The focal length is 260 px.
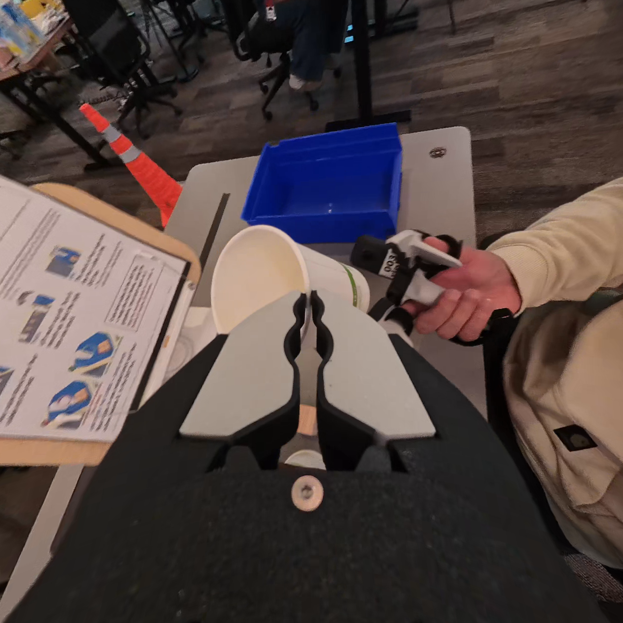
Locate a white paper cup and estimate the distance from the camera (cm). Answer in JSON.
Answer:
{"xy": [262, 279], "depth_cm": 17.8}

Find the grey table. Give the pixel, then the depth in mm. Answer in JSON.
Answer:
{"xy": [434, 189], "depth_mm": 540}

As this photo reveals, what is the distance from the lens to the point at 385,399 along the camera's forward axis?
2.81 inches

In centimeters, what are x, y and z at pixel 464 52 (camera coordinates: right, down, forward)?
(102.6, -173.5, 175.3)

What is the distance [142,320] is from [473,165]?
170.5 cm

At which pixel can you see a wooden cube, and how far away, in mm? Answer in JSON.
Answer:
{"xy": [307, 420], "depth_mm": 396}

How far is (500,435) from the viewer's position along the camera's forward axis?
468mm

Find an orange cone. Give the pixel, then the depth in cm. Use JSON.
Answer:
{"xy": [135, 158], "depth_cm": 154.4}

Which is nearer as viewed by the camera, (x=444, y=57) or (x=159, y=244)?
(x=159, y=244)

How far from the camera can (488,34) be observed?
69.05 inches

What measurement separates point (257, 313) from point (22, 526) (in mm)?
2148

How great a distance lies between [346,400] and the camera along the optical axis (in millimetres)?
71

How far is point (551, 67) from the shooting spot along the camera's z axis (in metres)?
1.510

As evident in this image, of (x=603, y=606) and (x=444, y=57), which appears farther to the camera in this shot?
(x=444, y=57)

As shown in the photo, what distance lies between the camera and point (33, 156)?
3065mm

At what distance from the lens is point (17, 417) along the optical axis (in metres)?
0.296

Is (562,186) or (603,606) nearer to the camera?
(603,606)

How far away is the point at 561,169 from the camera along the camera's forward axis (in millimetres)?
1260

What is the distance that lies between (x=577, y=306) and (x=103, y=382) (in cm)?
74.3

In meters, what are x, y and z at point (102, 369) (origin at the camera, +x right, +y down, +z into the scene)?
(-0.281, 0.077, 0.351)

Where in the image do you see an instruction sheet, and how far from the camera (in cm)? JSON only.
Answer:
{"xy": [67, 303], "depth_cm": 33.7}

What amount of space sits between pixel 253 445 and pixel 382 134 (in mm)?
614

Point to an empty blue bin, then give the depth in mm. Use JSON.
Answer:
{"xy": [323, 189], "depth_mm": 622}
